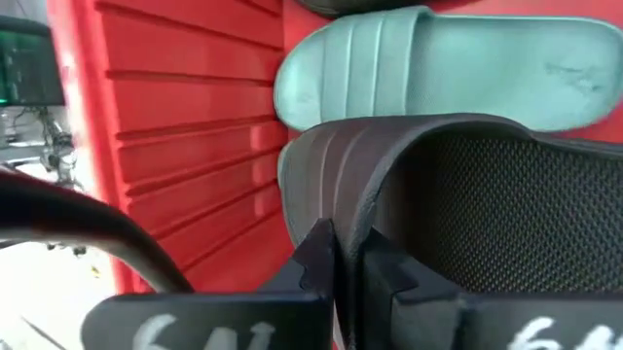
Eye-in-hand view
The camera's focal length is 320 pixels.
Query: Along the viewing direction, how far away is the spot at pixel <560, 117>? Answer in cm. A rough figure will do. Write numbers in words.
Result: twenty-two centimetres
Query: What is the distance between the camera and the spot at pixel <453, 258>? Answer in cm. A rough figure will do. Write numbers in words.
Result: twelve centimetres
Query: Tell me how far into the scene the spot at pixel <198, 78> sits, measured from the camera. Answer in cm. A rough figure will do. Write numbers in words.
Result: twenty-one centimetres
